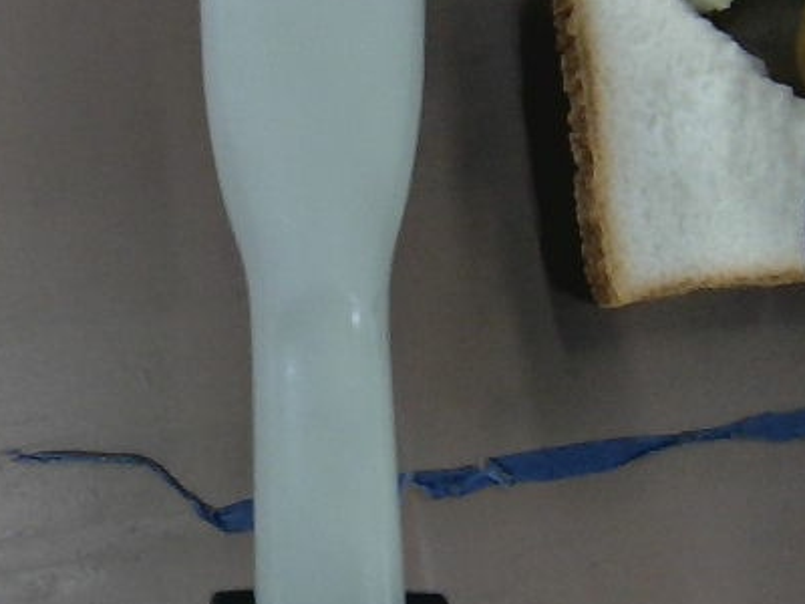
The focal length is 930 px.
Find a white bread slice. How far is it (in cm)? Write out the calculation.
Location: (699, 152)
Endpoints: (570, 119), (792, 93)
Size in pixels = √((792 - 570)² + (119 - 93)²) = 224 px
True size ≈ 6.1 cm
Depth = focal length × true size / size in pixels = 930 × 6.1 / 224 = 25.3 cm
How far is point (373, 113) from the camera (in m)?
0.16
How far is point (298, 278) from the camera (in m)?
0.15
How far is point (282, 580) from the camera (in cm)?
14.4
